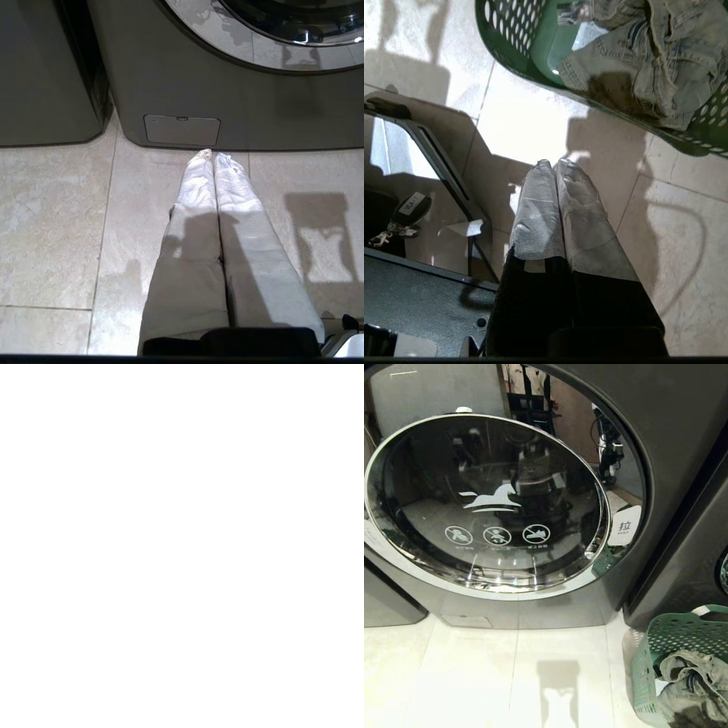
| Euclidean the surface at (402, 132)–the surface at (642, 42) | 38.3 cm |
| depth reading for the surface at (660, 153) | 64.3 cm |
| estimated depth of the surface at (676, 73) | 52.2 cm |
| the surface at (436, 118) depth from viewpoint | 64.5 cm |
